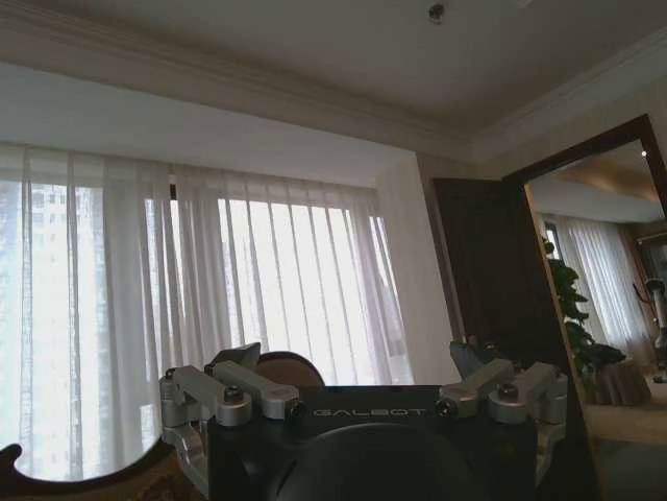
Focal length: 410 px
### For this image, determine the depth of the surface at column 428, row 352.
2655 millimetres from the camera.

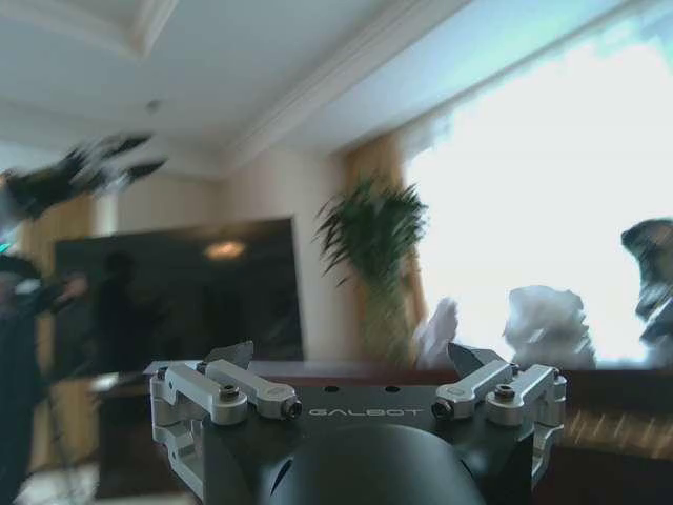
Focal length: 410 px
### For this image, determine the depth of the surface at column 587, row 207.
2234 millimetres from the camera.

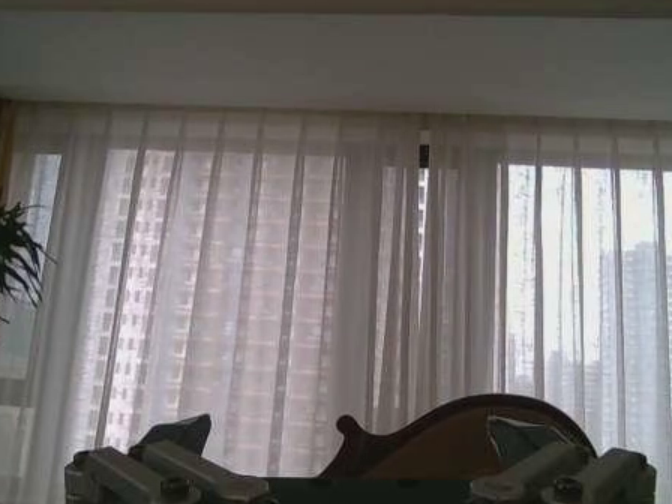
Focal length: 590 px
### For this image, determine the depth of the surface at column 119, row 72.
2416 millimetres from the camera.

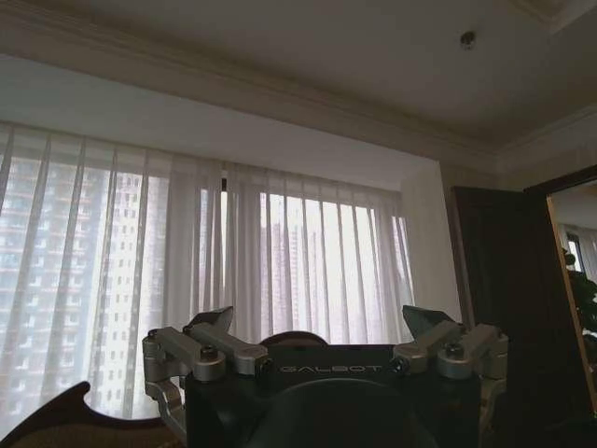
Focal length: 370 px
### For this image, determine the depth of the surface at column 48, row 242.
2151 millimetres from the camera.

